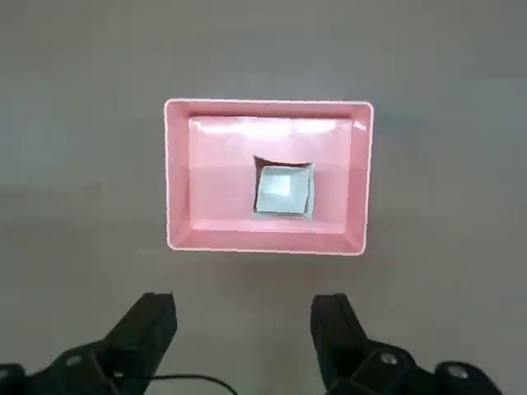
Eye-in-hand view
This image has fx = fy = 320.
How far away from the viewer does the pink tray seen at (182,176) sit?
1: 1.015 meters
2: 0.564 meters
2
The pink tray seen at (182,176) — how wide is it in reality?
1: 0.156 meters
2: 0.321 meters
2
